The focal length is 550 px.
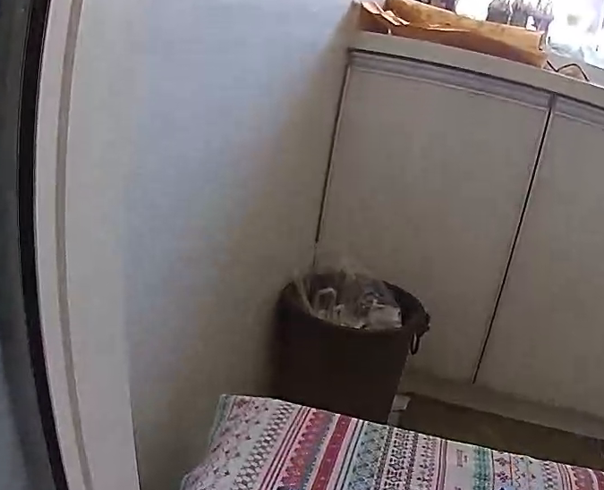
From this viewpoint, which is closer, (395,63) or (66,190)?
(66,190)

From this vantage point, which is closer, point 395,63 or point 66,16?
point 66,16

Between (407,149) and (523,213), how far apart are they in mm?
258

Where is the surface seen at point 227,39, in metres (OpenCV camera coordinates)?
(-0.088, -0.229, 0.581)

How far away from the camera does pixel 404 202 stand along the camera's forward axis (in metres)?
1.087

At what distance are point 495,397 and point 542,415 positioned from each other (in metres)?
0.122

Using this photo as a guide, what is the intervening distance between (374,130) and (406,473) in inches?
28.40

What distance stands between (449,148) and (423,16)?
387 millimetres

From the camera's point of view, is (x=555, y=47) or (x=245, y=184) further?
(x=555, y=47)

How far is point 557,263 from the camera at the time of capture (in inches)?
40.00

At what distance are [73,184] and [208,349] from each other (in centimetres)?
51.6

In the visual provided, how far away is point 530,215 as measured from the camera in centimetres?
101.2

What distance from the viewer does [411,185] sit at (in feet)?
3.524

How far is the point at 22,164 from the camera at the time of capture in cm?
20.5

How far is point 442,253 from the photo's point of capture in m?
1.088

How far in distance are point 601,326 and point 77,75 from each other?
3.599ft

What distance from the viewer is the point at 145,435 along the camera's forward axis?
571 millimetres

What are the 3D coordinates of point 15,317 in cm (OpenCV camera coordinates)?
(-13.0, 2.5, 22.4)

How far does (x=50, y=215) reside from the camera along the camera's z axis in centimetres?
21.9

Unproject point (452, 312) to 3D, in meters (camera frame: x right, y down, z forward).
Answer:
(0.312, 0.137, 1.114)

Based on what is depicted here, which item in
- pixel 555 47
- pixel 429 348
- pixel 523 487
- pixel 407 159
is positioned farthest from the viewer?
pixel 555 47

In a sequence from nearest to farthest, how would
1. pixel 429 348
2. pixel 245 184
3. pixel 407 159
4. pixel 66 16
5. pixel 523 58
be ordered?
pixel 66 16, pixel 245 184, pixel 523 58, pixel 407 159, pixel 429 348

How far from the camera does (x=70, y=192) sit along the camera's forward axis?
22.9 centimetres
